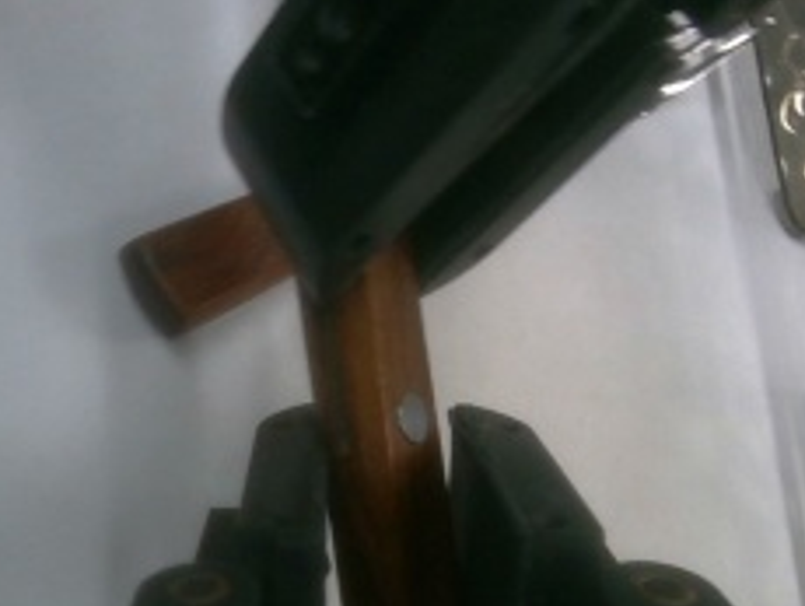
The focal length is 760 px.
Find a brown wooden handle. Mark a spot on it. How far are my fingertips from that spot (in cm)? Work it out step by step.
Where the fingertips would meet: pixel (381, 476), depth ~ 11.2 cm
Brown wooden handle: pixel (204, 260), depth ~ 12.0 cm
Forward = object depth - fingertip depth = 12.0 - 11.2 = 0.8 cm
Right of the fingertips ~ -2.7 cm
Down from the fingertips ~ -3.3 cm
Total distance = sqrt(forward**2 + right**2 + down**2) = sqrt(0.8**2 + (-2.7)**2 + (-3.3)**2) = 4.3 cm
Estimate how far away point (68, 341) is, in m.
0.116
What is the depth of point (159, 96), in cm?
13.3
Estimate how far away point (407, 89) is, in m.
0.067
